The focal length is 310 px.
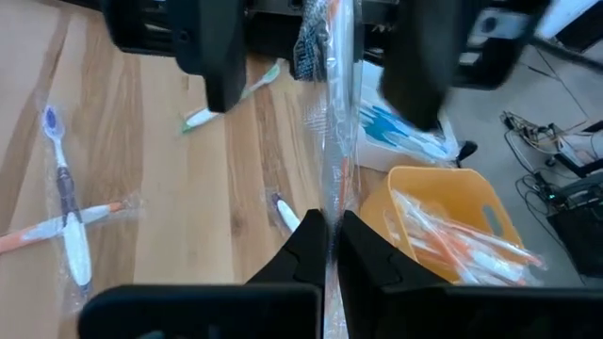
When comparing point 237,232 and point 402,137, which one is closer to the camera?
point 237,232

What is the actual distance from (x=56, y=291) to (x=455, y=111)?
2.81m

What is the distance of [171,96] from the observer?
1.207 ft

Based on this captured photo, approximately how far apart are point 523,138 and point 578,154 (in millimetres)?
439

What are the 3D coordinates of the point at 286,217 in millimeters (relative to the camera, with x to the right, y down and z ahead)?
(-17, 54, 349)

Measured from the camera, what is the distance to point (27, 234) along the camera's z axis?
0.24 meters

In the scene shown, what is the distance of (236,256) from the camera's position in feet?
1.01

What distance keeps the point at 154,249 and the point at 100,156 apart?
107 mm

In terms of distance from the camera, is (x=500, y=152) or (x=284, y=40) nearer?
(x=284, y=40)

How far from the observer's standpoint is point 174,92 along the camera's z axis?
37.3 cm

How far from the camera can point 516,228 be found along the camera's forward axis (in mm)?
2103

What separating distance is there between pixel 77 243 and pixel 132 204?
5.7cm

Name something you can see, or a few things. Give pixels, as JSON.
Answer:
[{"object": "wrapped toothbrush", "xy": [332, 141]}]

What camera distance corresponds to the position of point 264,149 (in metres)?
0.39

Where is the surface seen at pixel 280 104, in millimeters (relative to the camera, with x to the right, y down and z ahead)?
(-32, -94, 444)

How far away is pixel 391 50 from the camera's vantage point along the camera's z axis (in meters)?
0.10

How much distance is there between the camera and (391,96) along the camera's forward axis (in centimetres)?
9.8

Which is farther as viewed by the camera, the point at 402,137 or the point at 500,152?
the point at 500,152
